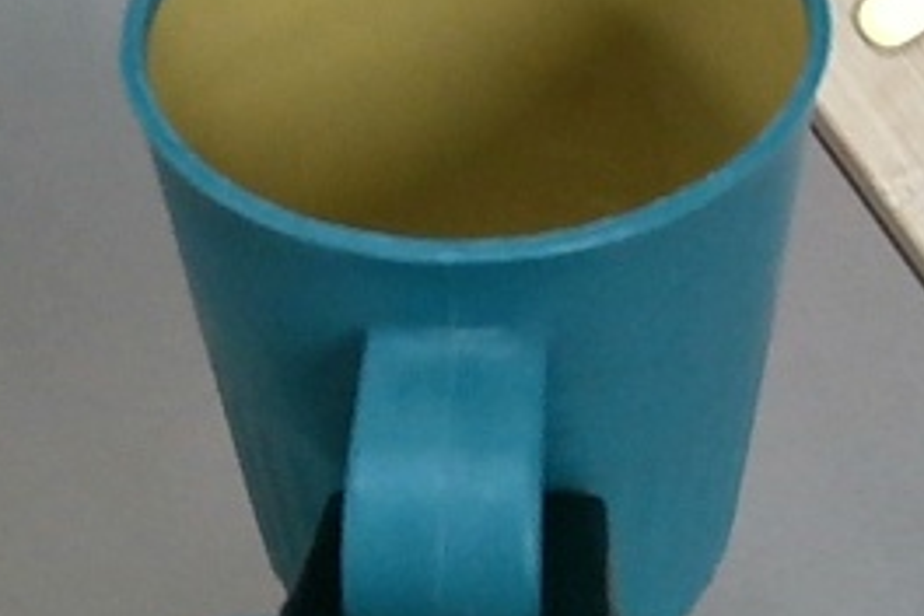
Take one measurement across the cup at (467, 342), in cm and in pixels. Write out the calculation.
True size ≈ 6.8 cm
Edges: (225, 414), (782, 250)
Apparent size = √((782 - 225)² + (414 - 250)²) = 581 px
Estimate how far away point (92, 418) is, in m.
0.48
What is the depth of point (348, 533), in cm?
12.5
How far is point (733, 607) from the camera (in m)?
0.49
